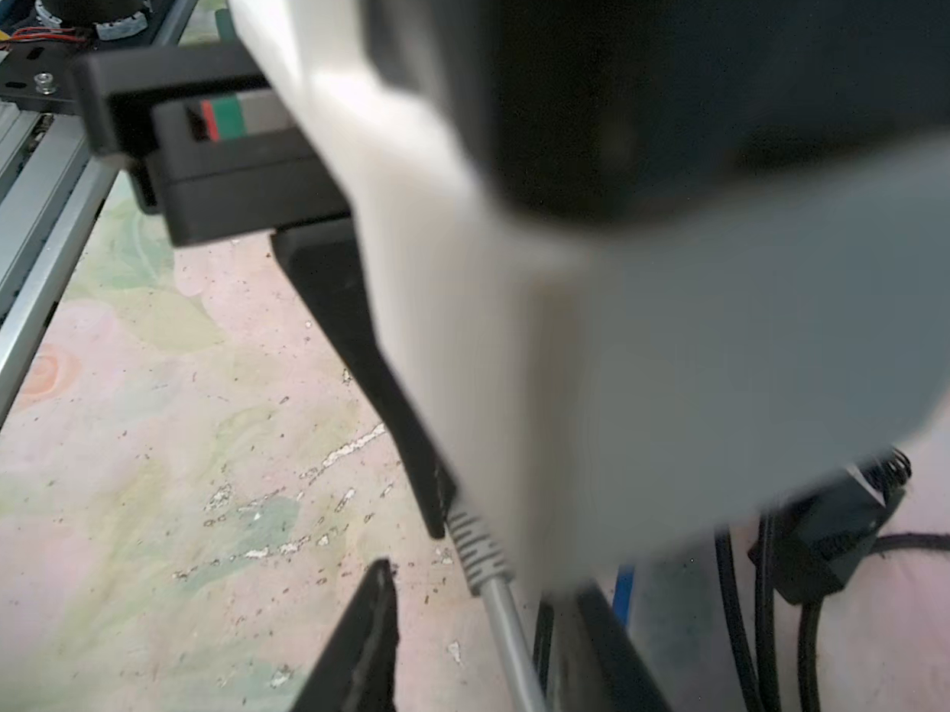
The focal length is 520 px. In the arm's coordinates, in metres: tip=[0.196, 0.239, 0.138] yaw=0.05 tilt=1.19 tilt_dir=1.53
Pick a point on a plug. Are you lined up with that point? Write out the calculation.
Plug: at (476, 548)
Spot straight below the gripper: (388, 673)
Error right in the image ≈ 0.006 m
Error up in the image ≈ 0.010 m
Image right, in the arm's axes = (cos(yaw), sin(yaw)) = (cos(0.05), sin(0.05)) = (0.999, 0.050)
Image up, in the arm's axes = (-sin(yaw), cos(yaw)) = (-0.050, 0.999)
Move = error right × image right + error up × image up = 0.006 × (0.999, 0.050) + 0.010 × (-0.050, 0.999) = (0.005, 0.010) m
New position = tip + move = (0.196, 0.239) + (0.005, 0.010) = (0.201, 0.249) m
Length of the move = √(0.005² + 0.010²) = 0.011 m
Lined up (within 0.02 m)? 0.011 < 0.02, so yes
